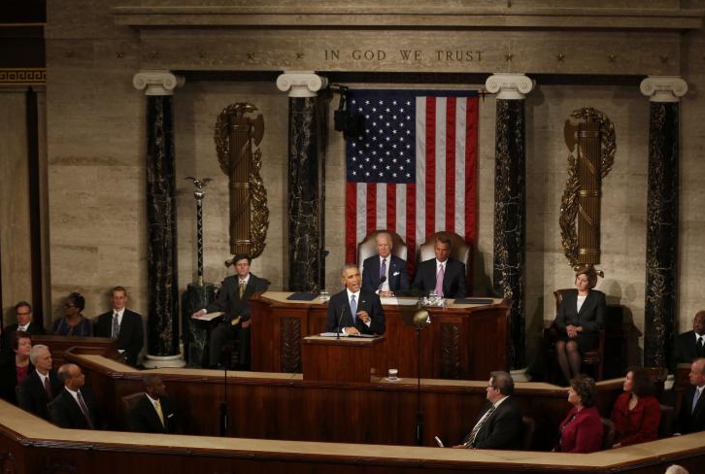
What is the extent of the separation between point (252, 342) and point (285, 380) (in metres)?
2.78

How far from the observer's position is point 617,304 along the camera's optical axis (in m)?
16.6

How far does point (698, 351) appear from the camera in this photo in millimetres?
15506

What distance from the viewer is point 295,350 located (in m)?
15.3

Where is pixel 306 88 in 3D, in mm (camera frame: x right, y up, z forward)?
(-539, 1731, 16389)

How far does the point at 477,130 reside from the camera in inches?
662

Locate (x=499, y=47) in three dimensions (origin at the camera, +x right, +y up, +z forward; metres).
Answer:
(1.67, 2.16, 15.90)

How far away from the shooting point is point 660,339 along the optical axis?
1603cm

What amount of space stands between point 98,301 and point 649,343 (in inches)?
262

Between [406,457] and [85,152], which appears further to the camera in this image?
[85,152]

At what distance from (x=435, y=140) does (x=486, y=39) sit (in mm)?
1543

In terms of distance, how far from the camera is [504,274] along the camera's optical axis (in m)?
16.2

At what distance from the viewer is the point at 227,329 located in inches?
633

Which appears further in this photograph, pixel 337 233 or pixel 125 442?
pixel 337 233

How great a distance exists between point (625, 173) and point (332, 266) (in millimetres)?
3743

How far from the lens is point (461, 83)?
54.8 feet

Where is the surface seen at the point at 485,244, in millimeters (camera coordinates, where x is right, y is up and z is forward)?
(1602, -88, 16903)

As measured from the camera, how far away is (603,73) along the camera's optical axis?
1580 cm

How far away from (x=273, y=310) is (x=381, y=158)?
2702 millimetres

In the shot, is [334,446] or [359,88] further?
[359,88]

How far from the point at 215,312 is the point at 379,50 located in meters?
3.58
